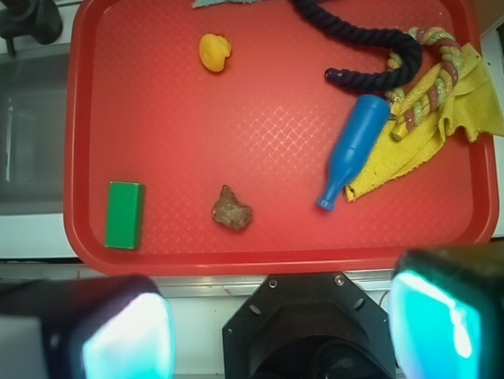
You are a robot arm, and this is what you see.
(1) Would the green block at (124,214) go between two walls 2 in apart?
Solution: yes
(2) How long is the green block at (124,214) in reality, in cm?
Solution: 6.1 cm
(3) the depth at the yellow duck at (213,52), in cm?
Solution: 28.1 cm
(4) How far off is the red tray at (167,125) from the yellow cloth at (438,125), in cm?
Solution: 26.3 cm
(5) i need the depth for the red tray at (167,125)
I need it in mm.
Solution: 297 mm
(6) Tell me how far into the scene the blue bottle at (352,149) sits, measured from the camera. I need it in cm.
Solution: 27.8 cm
